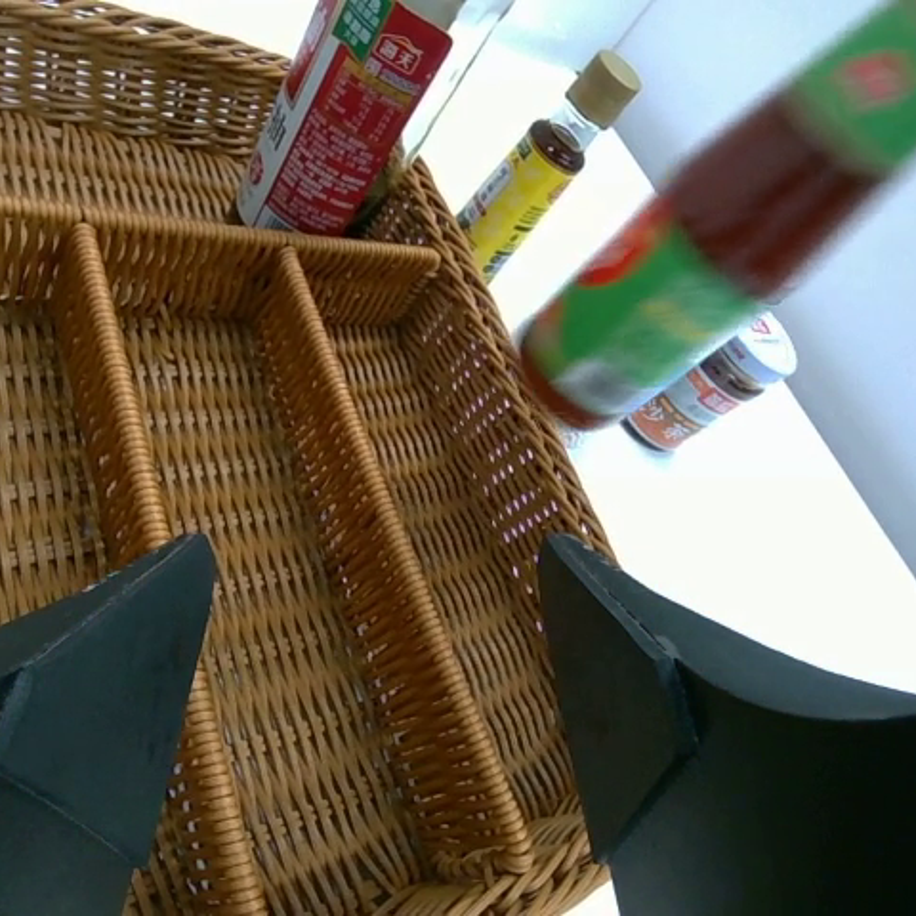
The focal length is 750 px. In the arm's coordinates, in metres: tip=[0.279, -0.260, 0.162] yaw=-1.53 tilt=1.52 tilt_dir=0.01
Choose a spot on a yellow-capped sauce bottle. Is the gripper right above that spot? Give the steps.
Yellow-capped sauce bottle: pixel (535, 172)
Spot straight below the gripper: (170, 732)
Error right in the image ≈ 0.117 m
Error up in the image ≈ 0.287 m
Image right, in the arm's axes = (cos(yaw), sin(yaw)) = (cos(-1.53), sin(-1.53)) = (0.041, -0.999)
Image up, in the arm's axes = (-sin(yaw), cos(yaw)) = (0.999, 0.041)
Move = error right × image right + error up × image up = 0.117 × (0.041, -0.999) + 0.287 × (0.999, 0.041) = (0.292, -0.105) m
Goal = tip + move = (0.279, -0.260) + (0.292, -0.105) = (0.571, -0.365) m
Distance to move = √(0.292² + (-0.105)²) = 0.310 m
Lined up (within 0.02 m)? 0.310 ≥ 0.02, so no
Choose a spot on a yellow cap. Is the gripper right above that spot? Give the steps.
Yellow cap: pixel (603, 90)
Spot straight below the gripper: (170, 732)
Error right in the image ≈ 0.119 m
Error up in the image ≈ 0.288 m
Image right, in the arm's axes = (cos(yaw), sin(yaw)) = (cos(-1.53), sin(-1.53)) = (0.041, -0.999)
Image up, in the arm's axes = (-sin(yaw), cos(yaw)) = (0.999, 0.041)
Move = error right × image right + error up × image up = 0.119 × (0.041, -0.999) + 0.288 × (0.999, 0.041) = (0.293, -0.107) m
Goal = tip + move = (0.279, -0.260) + (0.293, -0.107) = (0.572, -0.367) m
Distance to move = √(0.293² + (-0.107)²) = 0.312 m
Lined up (within 0.02 m)? 0.312 ≥ 0.02, so no
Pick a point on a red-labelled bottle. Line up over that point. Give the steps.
Red-labelled bottle: pixel (750, 208)
Spot straight below the gripper: (170, 732)
Error right in the image ≈ 0.098 m
Error up in the image ≈ 0.119 m
Image right, in the arm's axes = (cos(yaw), sin(yaw)) = (cos(-1.53), sin(-1.53)) = (0.041, -0.999)
Image up, in the arm's axes = (-sin(yaw), cos(yaw)) = (0.999, 0.041)
Move = error right × image right + error up × image up = 0.098 × (0.041, -0.999) + 0.119 × (0.999, 0.041) = (0.123, -0.093) m
Goal = tip + move = (0.279, -0.260) + (0.123, -0.093) = (0.402, -0.353) m
Distance to move = √(0.123² + (-0.093)²) = 0.154 m
Lined up already (within 0.02 m)? 0.154 ≥ 0.02, so no
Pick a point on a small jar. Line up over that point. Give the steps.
Small jar: pixel (756, 361)
Spot straight below the gripper: (170, 732)
Error right in the image ≈ 0.272 m
Error up in the image ≈ 0.226 m
Image right, in the arm's axes = (cos(yaw), sin(yaw)) = (cos(-1.53), sin(-1.53)) = (0.041, -0.999)
Image up, in the arm's axes = (-sin(yaw), cos(yaw)) = (0.999, 0.041)
Move = error right × image right + error up × image up = 0.272 × (0.041, -0.999) + 0.226 × (0.999, 0.041) = (0.237, -0.262) m
Goal = tip + move = (0.279, -0.260) + (0.237, -0.262) = (0.516, -0.522) m
Distance to move = √(0.237² + (-0.262)²) = 0.353 m
Lined up already (within 0.02 m)? 0.353 ≥ 0.02, so no
